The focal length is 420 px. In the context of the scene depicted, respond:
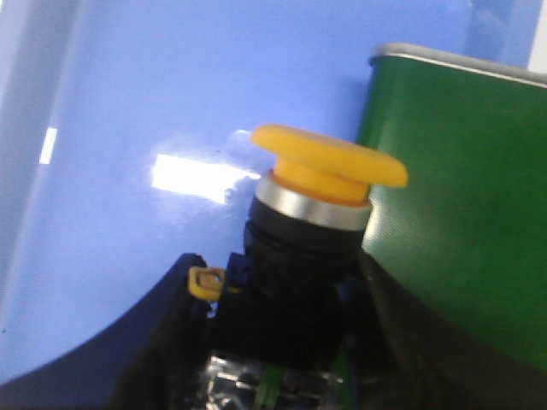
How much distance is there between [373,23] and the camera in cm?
23.8

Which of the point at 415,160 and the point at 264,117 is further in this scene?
the point at 264,117

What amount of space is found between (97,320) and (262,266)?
0.568 feet

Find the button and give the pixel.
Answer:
(316, 196)

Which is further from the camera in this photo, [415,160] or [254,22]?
[254,22]

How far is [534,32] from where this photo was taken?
21.1 centimetres

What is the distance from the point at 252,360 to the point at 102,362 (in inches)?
1.66

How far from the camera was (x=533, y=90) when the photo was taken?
170 millimetres

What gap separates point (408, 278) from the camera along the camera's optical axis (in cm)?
17.0

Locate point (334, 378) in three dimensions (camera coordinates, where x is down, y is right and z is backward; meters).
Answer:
(0.049, 0.015, -0.107)

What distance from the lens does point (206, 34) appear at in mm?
239

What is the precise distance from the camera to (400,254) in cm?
17.0

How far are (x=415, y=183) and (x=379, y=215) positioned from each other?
2.0 centimetres

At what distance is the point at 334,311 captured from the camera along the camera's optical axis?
105 mm

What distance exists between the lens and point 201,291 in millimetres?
100

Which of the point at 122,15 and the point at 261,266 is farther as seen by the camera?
the point at 122,15

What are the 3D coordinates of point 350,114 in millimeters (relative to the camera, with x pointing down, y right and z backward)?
(-41, 43, -236)

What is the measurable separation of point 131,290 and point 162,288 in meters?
0.150
